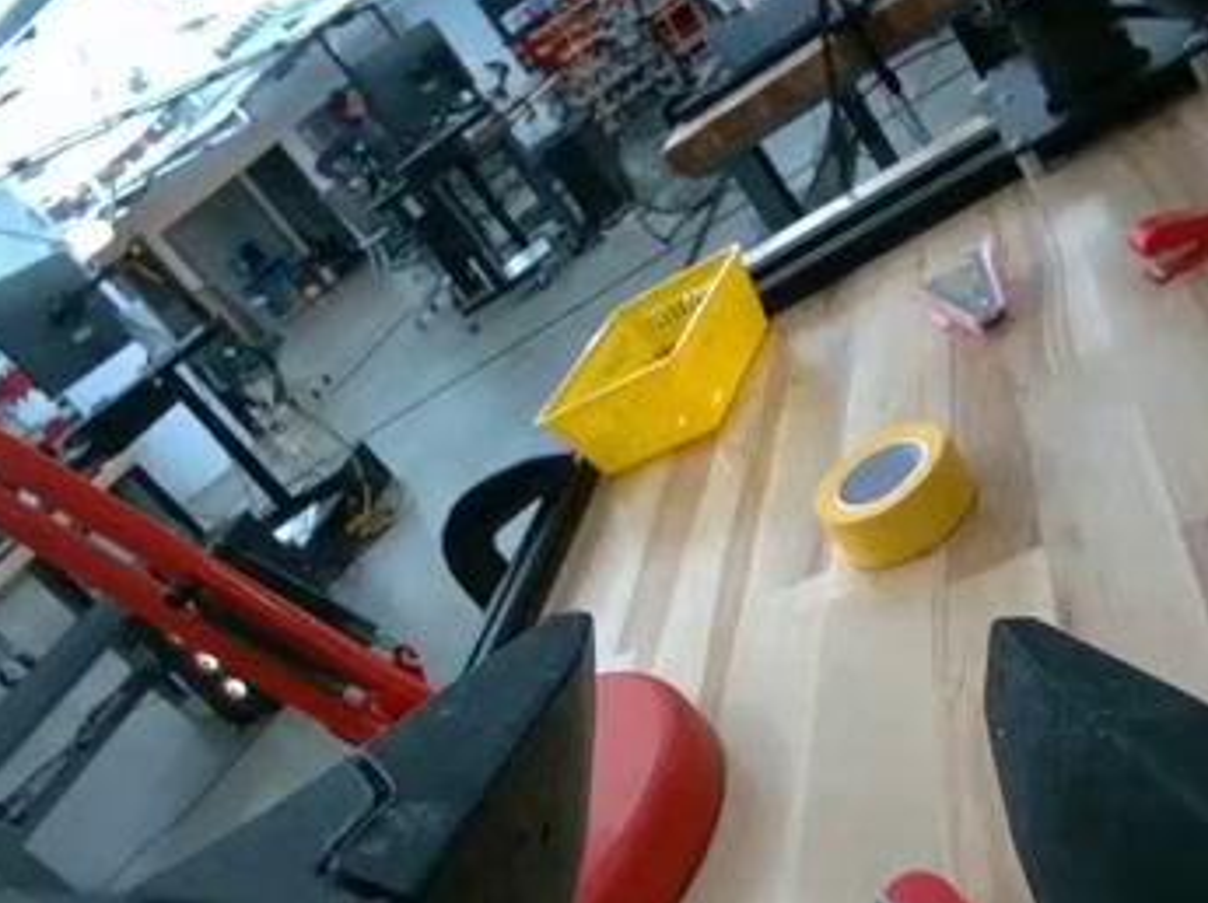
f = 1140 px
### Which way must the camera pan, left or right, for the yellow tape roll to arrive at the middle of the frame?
Right.

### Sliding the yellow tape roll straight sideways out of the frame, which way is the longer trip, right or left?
Left.

